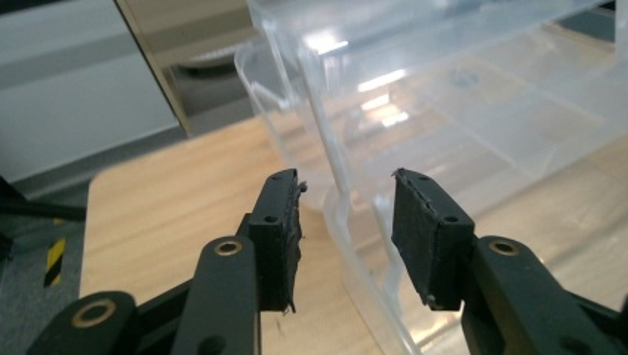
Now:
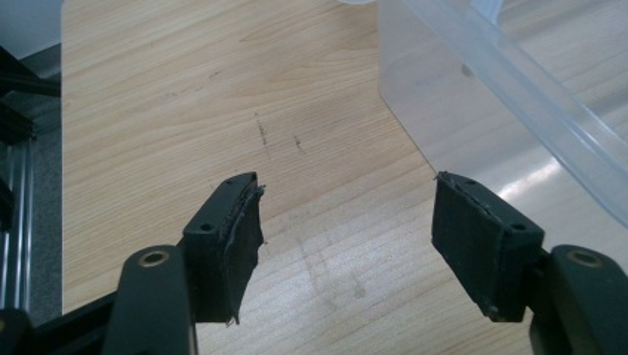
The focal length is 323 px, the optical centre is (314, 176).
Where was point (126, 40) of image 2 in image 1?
[140, 221]
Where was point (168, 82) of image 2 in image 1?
[173, 262]
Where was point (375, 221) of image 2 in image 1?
out of view
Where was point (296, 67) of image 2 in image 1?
hidden
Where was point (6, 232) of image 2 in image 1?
out of view
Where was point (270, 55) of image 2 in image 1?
hidden
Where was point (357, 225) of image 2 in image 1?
out of view
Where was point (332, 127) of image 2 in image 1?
[305, 311]
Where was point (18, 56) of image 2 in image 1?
[10, 180]
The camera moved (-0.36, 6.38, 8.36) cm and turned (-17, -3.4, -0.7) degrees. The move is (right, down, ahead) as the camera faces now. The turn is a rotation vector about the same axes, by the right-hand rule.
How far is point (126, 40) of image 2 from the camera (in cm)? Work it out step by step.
In image 1: (140, 221)
Lens distortion: small
With the camera's turn undone = (140, 221) rotated by (17, 3.4, 0.7) degrees = (164, 123)
Shift in y = 123 − 40 = 83 px
Pixels from centre = 123 − 176 = -53 px
Depth = (focal length × move down − pixels from centre × move ahead) / shift = (323 × 6.38 − (-53) × 8.36) / 83 = (2060.74 − (-443.08)) / 83 = 2503.82 / 83 = 30.2 cm
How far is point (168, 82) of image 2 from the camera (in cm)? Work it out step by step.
In image 1: (173, 262)
Lens distortion: small
With the camera's turn undone = (173, 262) rotated by (17, 3.4, 0.7) degrees = (199, 162)
Shift in y = 162 − 82 = 80 px
Pixels from centre = 162 − 176 = -14 px
Depth = (focal length × move down − pixels from centre × move ahead) / shift = (323 × 6.38 − (-14) × 8.36) / 80 = (2060.74 − (-117.04)) / 80 = 2177.78 / 80 = 27.2 cm
